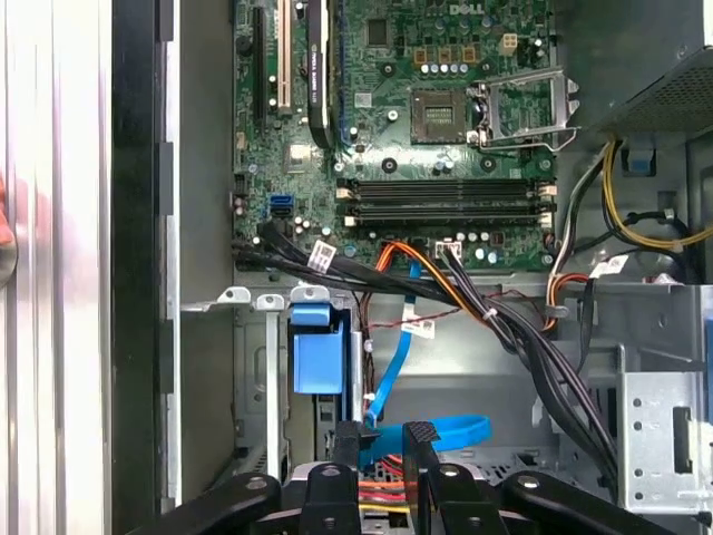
Question: Give me the depth of the surface at 99,505. No need to be exact.
Answer: It's 361mm away.

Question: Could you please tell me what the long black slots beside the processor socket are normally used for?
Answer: Holding memory modules

Question: Ranking the motherboard at pixel 446,134 and the spot at pixel 314,351 by distance from the camera, which comes out farther?
Answer: The motherboard is further.

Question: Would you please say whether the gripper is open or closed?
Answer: It is partly open.

Question: How far does the surface at 262,262 lie from the point of view of this shot? No need to be exact.
Answer: Approximately 292mm.

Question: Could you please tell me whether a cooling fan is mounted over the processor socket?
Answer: No, the processor socket is uncovered.

Question: Where along the depth axis is the surface at 231,245, counting from the camera? No need to be exact.
Answer: It's about 323mm away.

